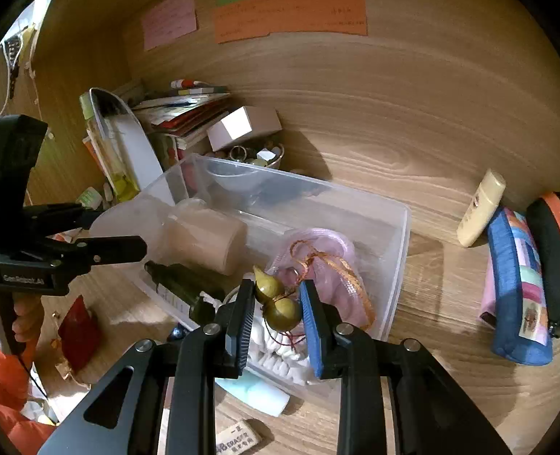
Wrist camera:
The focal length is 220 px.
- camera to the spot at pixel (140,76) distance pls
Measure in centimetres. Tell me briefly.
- From the lens, the spot at pixel (140,76) is about 31.9 cm away.
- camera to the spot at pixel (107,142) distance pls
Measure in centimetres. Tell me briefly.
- From the lens, the spot at pixel (107,142) is about 26.7 cm away.
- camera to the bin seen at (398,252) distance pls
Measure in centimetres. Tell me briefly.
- From the lens, the bin seen at (398,252) is about 14.1 cm away.
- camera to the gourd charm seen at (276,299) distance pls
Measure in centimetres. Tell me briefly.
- From the lens, the gourd charm seen at (276,299) is about 11.1 cm away.
